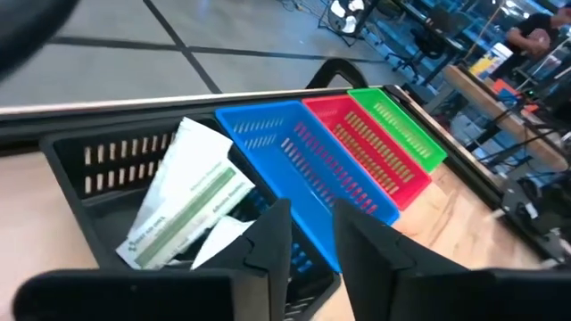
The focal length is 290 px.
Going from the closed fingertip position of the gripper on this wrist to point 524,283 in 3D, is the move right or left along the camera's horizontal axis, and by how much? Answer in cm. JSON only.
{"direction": "right", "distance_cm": 1.9}

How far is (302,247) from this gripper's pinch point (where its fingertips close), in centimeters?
9.1

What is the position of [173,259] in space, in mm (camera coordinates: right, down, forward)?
(-72, 61, 182)

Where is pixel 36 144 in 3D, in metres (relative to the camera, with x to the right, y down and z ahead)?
(-0.167, -0.013, 0.190)

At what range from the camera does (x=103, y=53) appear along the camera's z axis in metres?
1.57

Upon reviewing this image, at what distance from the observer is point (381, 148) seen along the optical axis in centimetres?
37.5

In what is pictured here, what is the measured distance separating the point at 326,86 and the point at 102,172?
1.468 ft

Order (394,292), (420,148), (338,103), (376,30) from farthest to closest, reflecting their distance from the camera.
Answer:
(376,30) → (420,148) → (338,103) → (394,292)

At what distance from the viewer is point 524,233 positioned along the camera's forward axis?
49.9 cm

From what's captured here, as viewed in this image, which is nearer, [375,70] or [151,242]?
[151,242]

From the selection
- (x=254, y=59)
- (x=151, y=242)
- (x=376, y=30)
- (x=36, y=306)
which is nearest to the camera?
(x=36, y=306)

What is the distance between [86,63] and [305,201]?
1.65 m

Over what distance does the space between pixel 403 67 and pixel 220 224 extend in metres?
4.43

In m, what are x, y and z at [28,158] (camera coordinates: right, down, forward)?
(-0.170, -0.003, 0.188)

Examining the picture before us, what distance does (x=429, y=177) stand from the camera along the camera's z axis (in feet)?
1.13

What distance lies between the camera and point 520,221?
50.2 cm

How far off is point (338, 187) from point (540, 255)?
18.00 inches

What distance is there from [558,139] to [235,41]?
2.31 metres

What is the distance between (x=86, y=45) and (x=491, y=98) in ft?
7.24

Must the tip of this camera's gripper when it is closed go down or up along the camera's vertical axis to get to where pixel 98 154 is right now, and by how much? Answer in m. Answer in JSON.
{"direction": "up", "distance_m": 0.024}

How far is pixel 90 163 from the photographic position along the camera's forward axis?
17.3 cm

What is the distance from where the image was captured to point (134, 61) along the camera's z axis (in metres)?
1.65

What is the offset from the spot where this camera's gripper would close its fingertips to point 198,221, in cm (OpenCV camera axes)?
(-6.8, 1.9, 7.9)

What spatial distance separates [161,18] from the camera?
2100 mm

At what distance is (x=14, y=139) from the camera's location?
17.7cm

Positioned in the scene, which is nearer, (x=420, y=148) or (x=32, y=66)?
(x=420, y=148)
